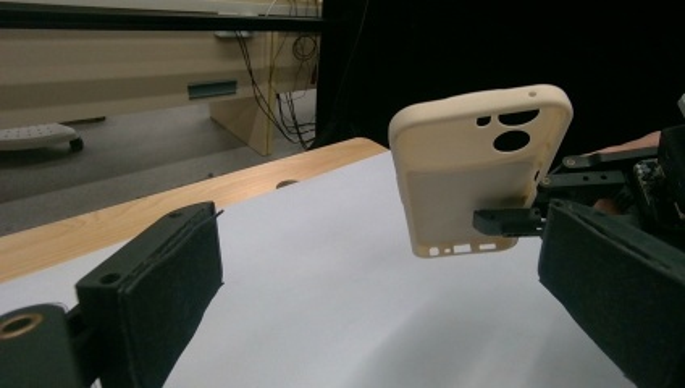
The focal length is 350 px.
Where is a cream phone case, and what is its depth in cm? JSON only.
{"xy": [477, 141], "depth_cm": 18.4}
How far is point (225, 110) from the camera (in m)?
1.992
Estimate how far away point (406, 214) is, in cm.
24.9
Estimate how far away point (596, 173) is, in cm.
22.8
